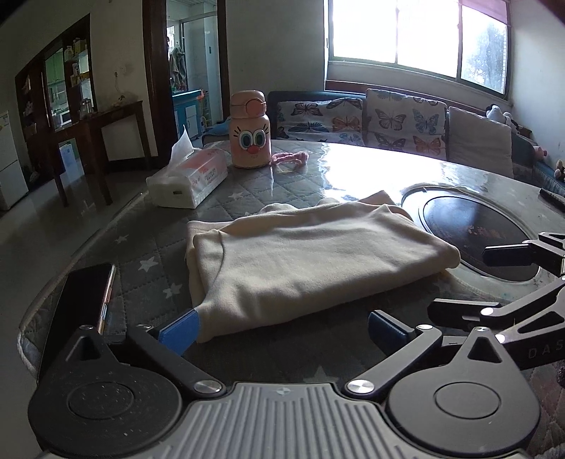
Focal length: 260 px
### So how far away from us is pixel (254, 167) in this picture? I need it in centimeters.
49.4

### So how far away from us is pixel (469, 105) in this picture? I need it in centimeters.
193.8

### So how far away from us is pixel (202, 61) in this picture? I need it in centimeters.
322.2

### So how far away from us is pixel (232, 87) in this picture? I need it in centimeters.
187.7

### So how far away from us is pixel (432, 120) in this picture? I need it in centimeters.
149.4

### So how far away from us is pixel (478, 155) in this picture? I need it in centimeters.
146.2

